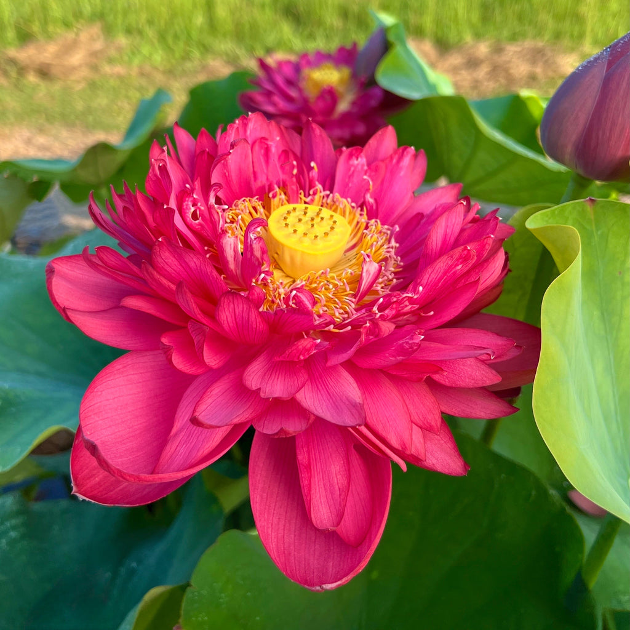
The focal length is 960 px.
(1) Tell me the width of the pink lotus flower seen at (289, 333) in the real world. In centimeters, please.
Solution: 15.9 cm.
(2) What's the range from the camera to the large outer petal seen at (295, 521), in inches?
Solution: 12.6 in.
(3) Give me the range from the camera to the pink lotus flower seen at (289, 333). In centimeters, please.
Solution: 32.8 cm.
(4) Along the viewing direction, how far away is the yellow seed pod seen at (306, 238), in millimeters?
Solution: 372 mm.
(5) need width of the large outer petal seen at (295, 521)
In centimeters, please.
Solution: 5.3 cm.
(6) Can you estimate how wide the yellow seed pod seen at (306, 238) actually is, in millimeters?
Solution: 32 mm.
